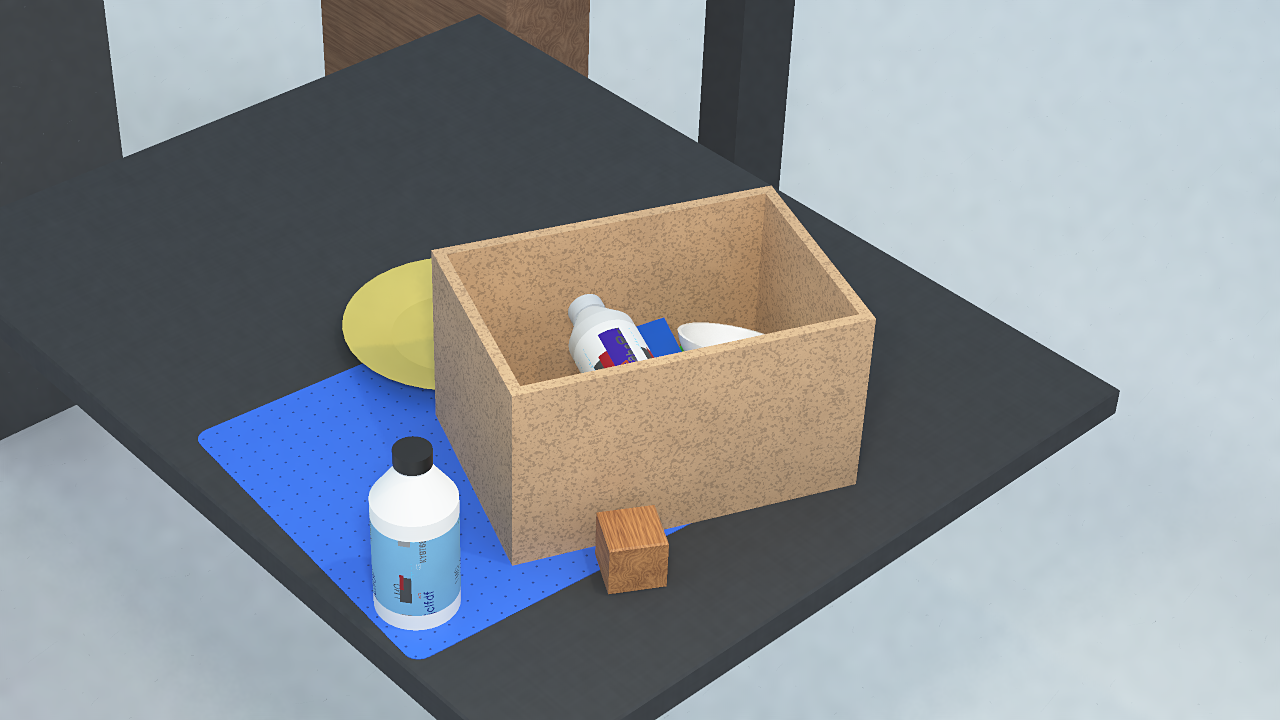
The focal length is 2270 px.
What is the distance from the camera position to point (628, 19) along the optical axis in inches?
167.20

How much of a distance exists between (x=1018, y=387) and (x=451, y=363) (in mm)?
507

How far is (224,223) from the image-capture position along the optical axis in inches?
84.43

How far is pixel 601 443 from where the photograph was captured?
5.707 feet

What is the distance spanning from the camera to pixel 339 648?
9.552ft

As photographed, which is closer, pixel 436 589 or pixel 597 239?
pixel 436 589

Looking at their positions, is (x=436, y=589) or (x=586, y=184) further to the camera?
(x=586, y=184)

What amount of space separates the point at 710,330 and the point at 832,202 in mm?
1906

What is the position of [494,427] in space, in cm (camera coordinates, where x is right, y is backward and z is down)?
(-11.2, -174.6, 5.2)

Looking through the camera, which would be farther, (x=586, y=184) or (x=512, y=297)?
(x=586, y=184)

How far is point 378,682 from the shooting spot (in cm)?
286.6

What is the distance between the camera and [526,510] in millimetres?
1752

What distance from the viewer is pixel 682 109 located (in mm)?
3996

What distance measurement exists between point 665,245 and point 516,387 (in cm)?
26.8

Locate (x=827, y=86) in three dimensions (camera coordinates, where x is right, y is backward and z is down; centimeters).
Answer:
(33.7, -407.7, -49.2)

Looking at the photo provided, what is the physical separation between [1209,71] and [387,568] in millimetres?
2853

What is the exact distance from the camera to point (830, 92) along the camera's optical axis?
406.1 cm
